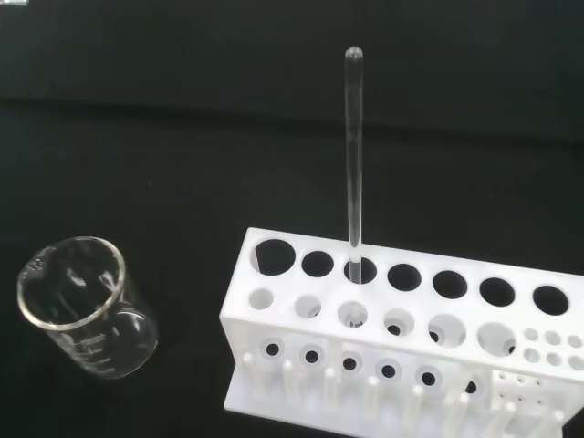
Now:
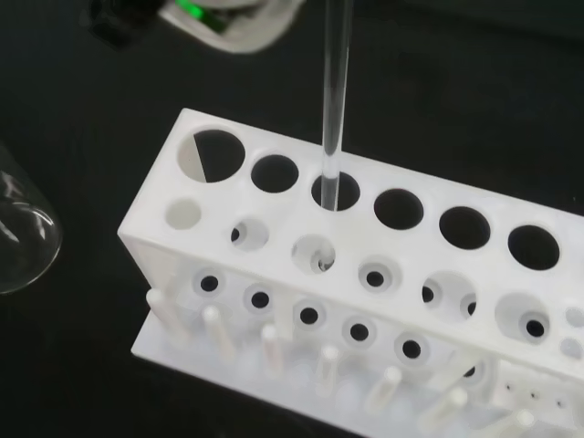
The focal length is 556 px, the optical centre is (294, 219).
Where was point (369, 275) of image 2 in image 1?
[389, 327]
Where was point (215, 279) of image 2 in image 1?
[276, 346]
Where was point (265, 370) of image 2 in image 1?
[324, 408]
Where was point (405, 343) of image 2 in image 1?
[423, 375]
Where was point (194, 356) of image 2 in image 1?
[271, 404]
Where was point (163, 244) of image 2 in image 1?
[252, 320]
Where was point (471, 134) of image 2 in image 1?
[446, 214]
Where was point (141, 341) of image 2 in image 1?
[230, 398]
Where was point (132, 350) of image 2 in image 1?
[224, 406]
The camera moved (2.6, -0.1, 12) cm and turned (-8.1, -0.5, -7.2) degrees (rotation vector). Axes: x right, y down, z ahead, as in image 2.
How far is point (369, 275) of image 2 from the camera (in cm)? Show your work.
In image 1: (389, 327)
Lens distortion: small
With the camera's turn undone = (389, 327) rotated by (8.1, 0.5, 7.2) degrees = (383, 258)
Shift in y = 258 - 275 = -17 px
Pixels from centre = 258 - 219 = 39 px
Depth = (focal length × move down - pixels from centre × move ahead) / shift = (556 × (-0.1) - 39 × 12) / (-17) = (-55.6 - 468) / (-17) = -523.6 / (-17) = 30.8 cm
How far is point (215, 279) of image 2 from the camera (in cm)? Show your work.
In image 1: (276, 346)
Lens distortion: small
With the camera's turn undone = (276, 346) rotated by (8.1, 0.5, 7.2) degrees = (271, 263)
Shift in x = 271 - 215 = 56 px
Pixels from centre = 271 - 294 = -23 px
Depth = (focal length × move right - pixels from centre × move ahead) / shift = (556 × 2.6 - (-23) × 12) / 56 = (1445.6 - (-276)) / 56 = 1721.6 / 56 = 30.7 cm
